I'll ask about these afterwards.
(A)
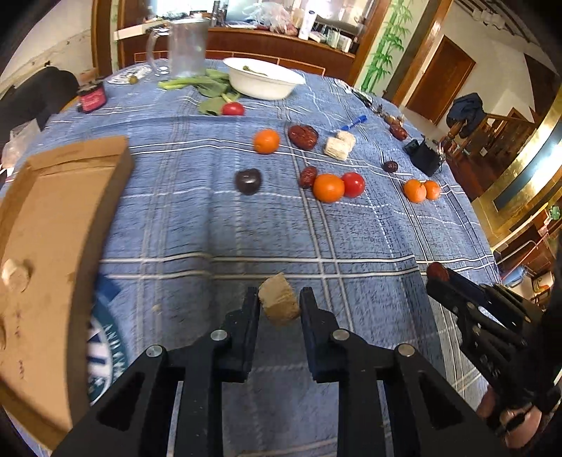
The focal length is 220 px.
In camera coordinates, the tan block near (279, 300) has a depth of 4.1 inches.
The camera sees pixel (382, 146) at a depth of 13.3 inches.
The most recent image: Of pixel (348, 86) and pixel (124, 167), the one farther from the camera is pixel (348, 86).
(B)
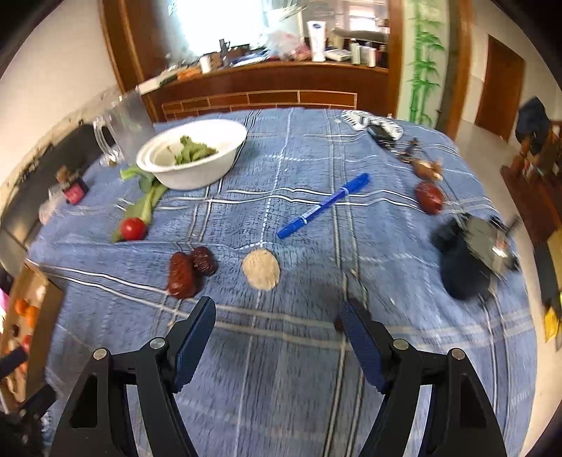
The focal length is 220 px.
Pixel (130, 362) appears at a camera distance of 2.4 inches.
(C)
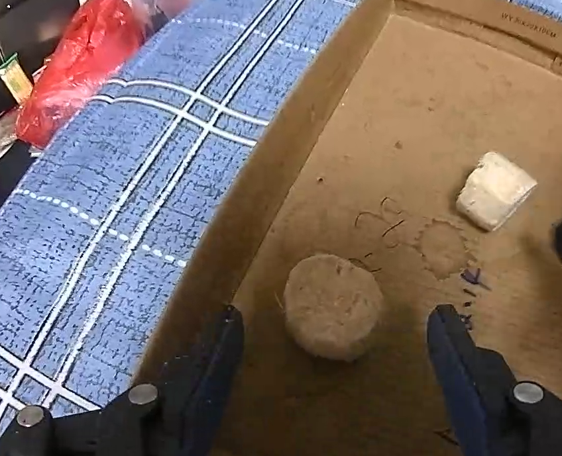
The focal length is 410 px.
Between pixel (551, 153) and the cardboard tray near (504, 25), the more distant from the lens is the cardboard tray near (504, 25).
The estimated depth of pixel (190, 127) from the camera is 7.8 inches.
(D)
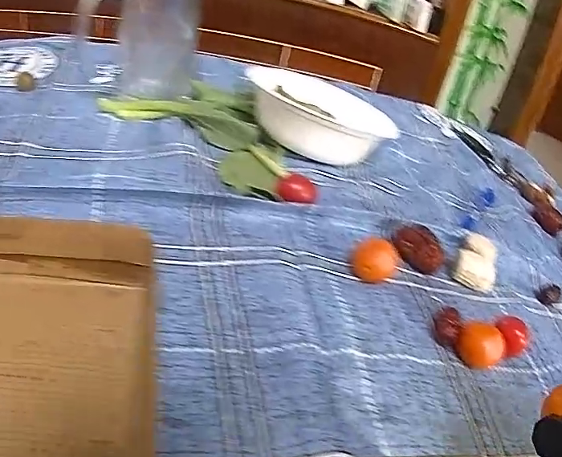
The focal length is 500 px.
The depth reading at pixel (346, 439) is 9.1 inches.
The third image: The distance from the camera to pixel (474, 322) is 5.8 inches.
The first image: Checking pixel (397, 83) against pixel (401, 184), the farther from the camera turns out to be pixel (397, 83).
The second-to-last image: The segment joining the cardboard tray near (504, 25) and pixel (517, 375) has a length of 9.0 inches.
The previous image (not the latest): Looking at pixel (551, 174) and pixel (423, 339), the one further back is pixel (551, 174).
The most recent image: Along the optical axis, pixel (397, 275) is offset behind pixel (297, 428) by 5.3 inches.
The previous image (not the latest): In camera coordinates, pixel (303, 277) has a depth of 5.1 inches.
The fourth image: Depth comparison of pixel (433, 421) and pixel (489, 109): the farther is pixel (489, 109).
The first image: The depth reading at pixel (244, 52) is 25.7 inches.
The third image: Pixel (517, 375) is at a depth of 5.3 inches.
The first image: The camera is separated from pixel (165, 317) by 5.2 inches.
